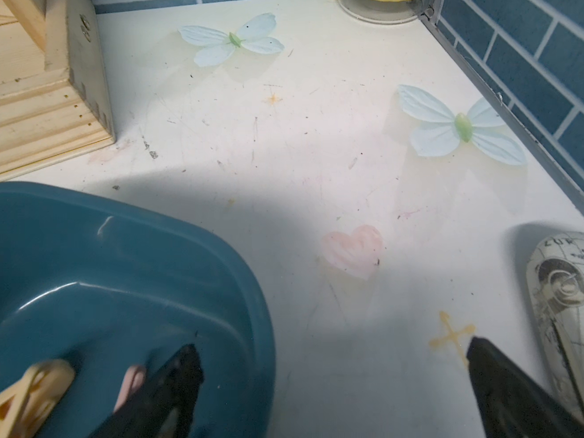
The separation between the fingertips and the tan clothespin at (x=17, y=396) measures 14 cm.
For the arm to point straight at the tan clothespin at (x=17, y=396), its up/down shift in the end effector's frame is 4 cm down.
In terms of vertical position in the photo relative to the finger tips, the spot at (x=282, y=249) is further up.
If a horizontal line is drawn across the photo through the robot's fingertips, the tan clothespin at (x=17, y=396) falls below it.
